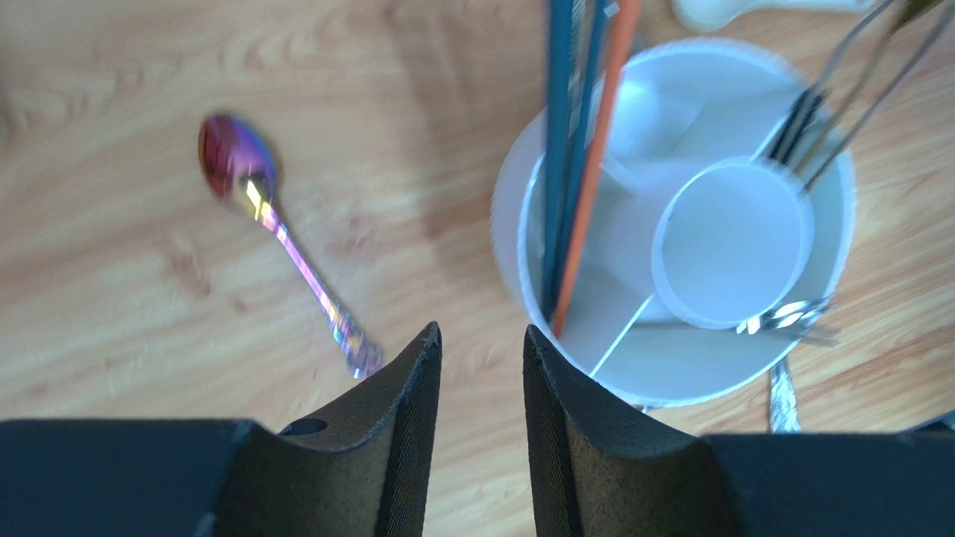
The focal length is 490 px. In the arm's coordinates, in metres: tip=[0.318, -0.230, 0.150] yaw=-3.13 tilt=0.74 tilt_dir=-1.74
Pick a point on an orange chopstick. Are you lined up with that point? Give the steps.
Orange chopstick: at (618, 60)
Where the gripper would land, going straight down: (446, 270)
Error right in the image ≈ 0.044 m
Error up in the image ≈ 0.085 m
Image right, in the arm's axes = (cos(yaw), sin(yaw)) = (cos(-3.13), sin(-3.13)) = (-1.000, -0.012)
Image up, in the arm's axes = (-sin(yaw), cos(yaw)) = (0.012, -1.000)
Move = error right × image right + error up × image up = 0.044 × (-1.000, -0.012) + 0.085 × (0.012, -1.000) = (-0.043, -0.086) m
Goal = tip + move = (0.318, -0.230) + (-0.043, -0.086) = (0.275, -0.316) m
Length of the move = √((-0.043)² + (-0.086)²) = 0.096 m
Lined up (within 0.02 m)? 0.096 ≥ 0.02, so no
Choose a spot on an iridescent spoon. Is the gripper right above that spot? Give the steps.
Iridescent spoon: at (236, 161)
Where the gripper would land, going straight down: (446, 270)
Error right in the image ≈ -0.108 m
Error up in the image ≈ 0.060 m
Image right, in the arm's axes = (cos(yaw), sin(yaw)) = (cos(-3.13), sin(-3.13)) = (-1.000, -0.012)
Image up, in the arm's axes = (-sin(yaw), cos(yaw)) = (0.012, -1.000)
Move = error right × image right + error up × image up = -0.108 × (-1.000, -0.012) + 0.060 × (0.012, -1.000) = (0.109, -0.059) m
Goal = tip + move = (0.318, -0.230) + (0.109, -0.059) = (0.427, -0.289) m
Length of the move = √(0.109² + (-0.059)²) = 0.124 m
Lined up (within 0.02 m)? 0.124 ≥ 0.02, so no
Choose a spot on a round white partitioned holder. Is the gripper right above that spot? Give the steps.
Round white partitioned holder: at (707, 94)
Where the gripper would land, going straight down: (446, 270)
Error right in the image ≈ 0.123 m
Error up in the image ≈ 0.094 m
Image right, in the arm's axes = (cos(yaw), sin(yaw)) = (cos(-3.13), sin(-3.13)) = (-1.000, -0.012)
Image up, in the arm's axes = (-sin(yaw), cos(yaw)) = (0.012, -1.000)
Move = error right × image right + error up × image up = 0.123 × (-1.000, -0.012) + 0.094 × (0.012, -1.000) = (-0.122, -0.095) m
Goal = tip + move = (0.318, -0.230) + (-0.122, -0.095) = (0.196, -0.325) m
Length of the move = √((-0.122)² + (-0.095)²) = 0.155 m
Lined up (within 0.02 m)? 0.155 ≥ 0.02, so no
